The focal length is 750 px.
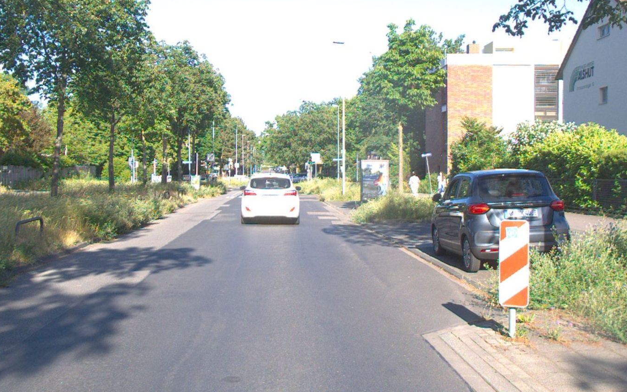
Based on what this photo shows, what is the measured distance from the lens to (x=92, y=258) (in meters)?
14.0

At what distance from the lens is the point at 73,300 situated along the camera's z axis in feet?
30.3

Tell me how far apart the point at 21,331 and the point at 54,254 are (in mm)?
7009

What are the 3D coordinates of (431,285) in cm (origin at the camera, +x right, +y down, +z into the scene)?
(167, 119, 1067)

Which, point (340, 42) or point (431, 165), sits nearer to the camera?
point (340, 42)

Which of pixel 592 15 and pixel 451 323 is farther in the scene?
pixel 592 15

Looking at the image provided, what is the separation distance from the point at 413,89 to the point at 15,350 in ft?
62.8

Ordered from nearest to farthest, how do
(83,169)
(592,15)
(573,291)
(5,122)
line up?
(573,291) < (592,15) < (5,122) < (83,169)

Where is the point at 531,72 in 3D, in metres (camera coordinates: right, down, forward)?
(17.05, -9.20, 59.00)

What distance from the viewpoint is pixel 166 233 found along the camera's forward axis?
64.1 feet

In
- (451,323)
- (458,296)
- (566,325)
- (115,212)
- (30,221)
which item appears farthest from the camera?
(115,212)

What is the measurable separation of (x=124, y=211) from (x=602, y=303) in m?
15.9

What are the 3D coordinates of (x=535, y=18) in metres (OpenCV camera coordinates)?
(3.61, -2.75, 12.25)

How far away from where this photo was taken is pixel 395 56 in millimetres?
25023

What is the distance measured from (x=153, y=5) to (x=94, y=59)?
3.06 meters

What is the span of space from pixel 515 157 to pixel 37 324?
83.9ft

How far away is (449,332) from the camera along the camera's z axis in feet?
24.6

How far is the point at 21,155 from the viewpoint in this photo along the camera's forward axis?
48.4m

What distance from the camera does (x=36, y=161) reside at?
50052 millimetres

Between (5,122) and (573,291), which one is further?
(5,122)

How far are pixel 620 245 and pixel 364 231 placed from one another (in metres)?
11.3

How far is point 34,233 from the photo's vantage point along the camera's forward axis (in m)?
14.6

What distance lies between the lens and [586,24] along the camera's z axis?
40.3 feet
